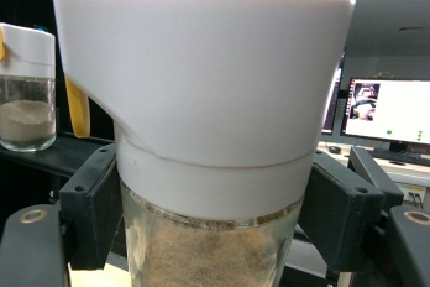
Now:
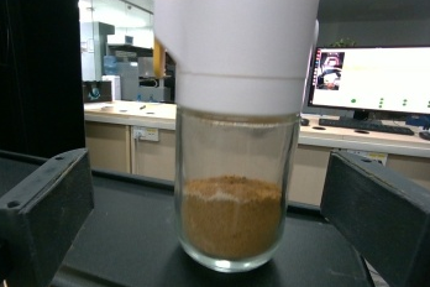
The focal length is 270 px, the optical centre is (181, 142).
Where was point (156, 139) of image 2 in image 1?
hidden
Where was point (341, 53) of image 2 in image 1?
[376, 85]
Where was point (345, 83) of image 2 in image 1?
[380, 115]
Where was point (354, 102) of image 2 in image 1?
[389, 133]
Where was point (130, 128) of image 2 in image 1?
hidden
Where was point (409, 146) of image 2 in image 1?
out of view
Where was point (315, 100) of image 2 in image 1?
[348, 130]
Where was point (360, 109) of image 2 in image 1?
[396, 141]
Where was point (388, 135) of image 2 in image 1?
[427, 168]
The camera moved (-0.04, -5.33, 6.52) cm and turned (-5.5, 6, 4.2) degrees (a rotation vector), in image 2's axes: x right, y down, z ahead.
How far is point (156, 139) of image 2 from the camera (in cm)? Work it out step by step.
Match in image 1: hidden, so can't triangulate
Depth ≈ 153.2 cm
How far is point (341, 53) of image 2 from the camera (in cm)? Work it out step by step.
Match in image 1: (376, 85)
Lens distortion: small
Corrected for the turn = (376, 85) rotated by (5.5, -6, -4.2) degrees = (335, 49)
Shift in x = 335 - 341 = -6 px, too small to triangulate
Depth ≈ 176.2 cm
